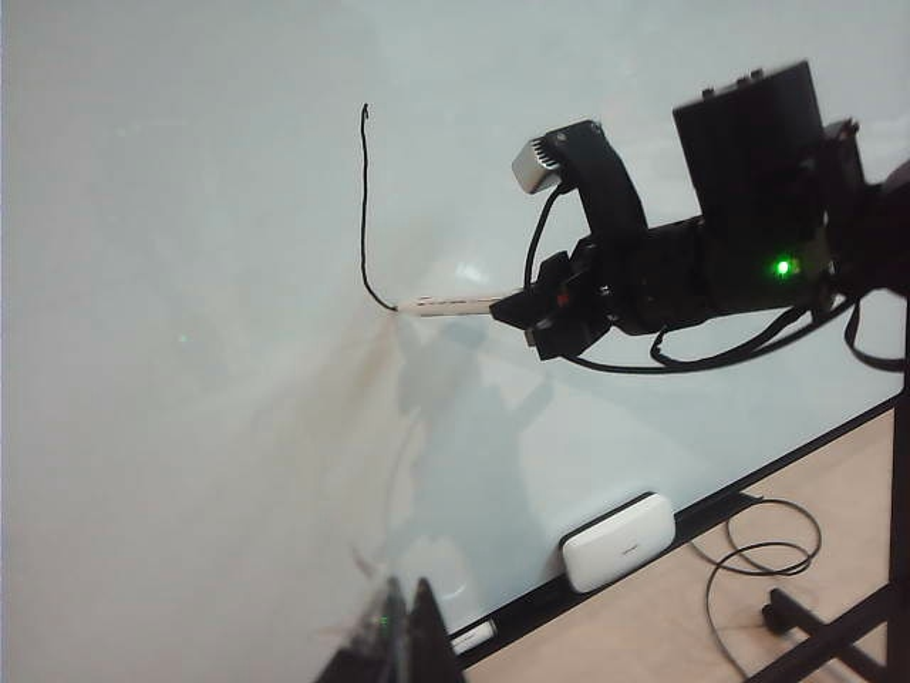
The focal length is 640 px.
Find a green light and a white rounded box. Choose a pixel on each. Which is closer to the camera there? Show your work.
Green light: pixel (781, 265), depth ≈ 29.5 cm
White rounded box: pixel (619, 541), depth ≈ 65.9 cm
Comparison: 29.5 < 65.9
Closer to the camera: green light
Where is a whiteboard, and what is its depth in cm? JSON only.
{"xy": [186, 357], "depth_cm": 46.9}
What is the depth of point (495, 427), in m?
0.59
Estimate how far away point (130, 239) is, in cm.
43.4
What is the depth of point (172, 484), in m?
0.49
